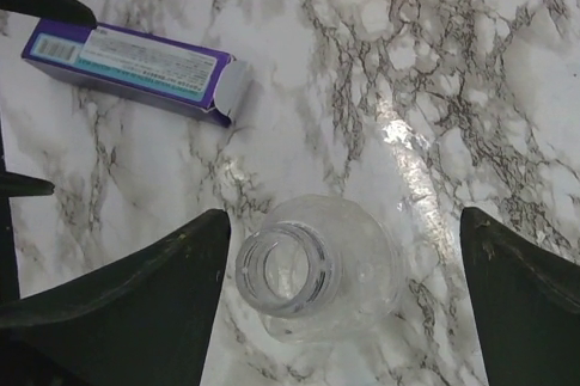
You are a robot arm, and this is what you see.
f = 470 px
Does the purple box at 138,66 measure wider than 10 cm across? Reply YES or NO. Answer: NO
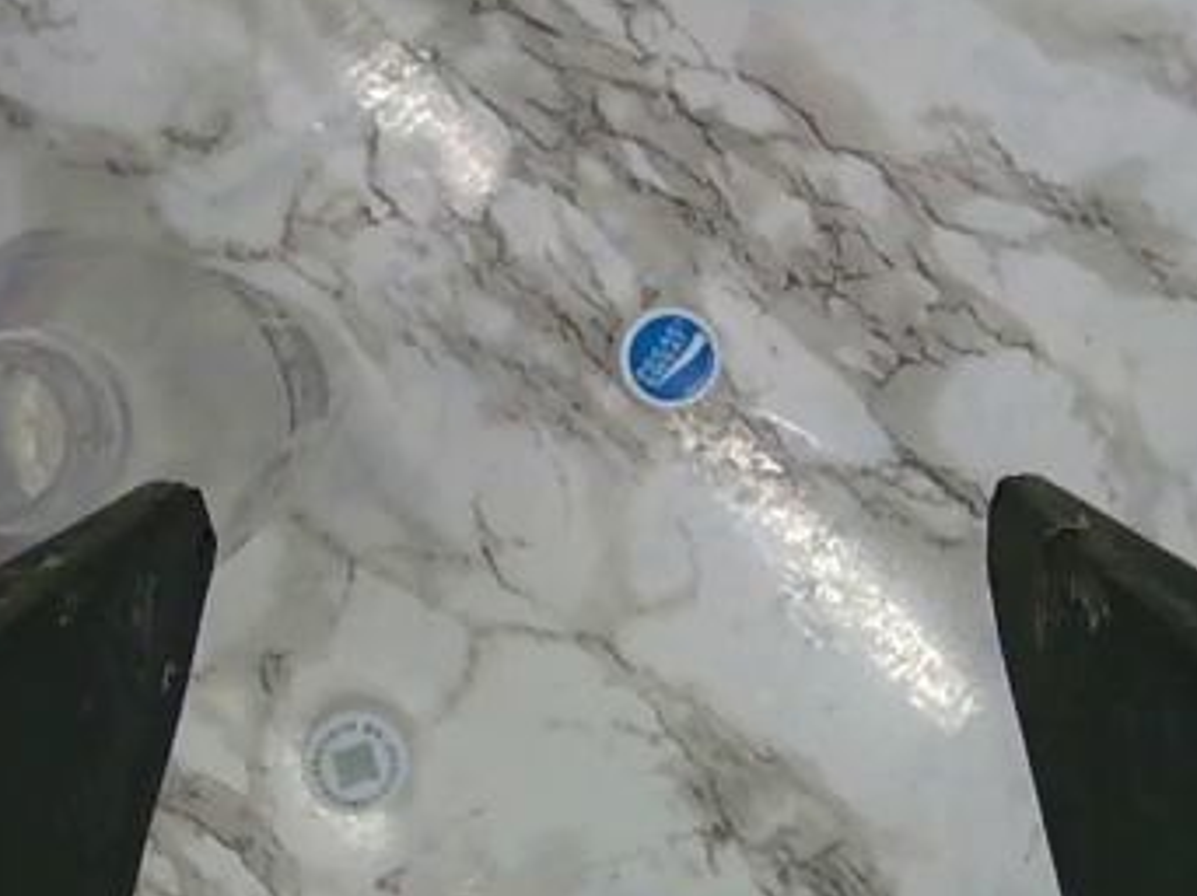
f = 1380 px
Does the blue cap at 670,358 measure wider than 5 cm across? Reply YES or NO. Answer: NO
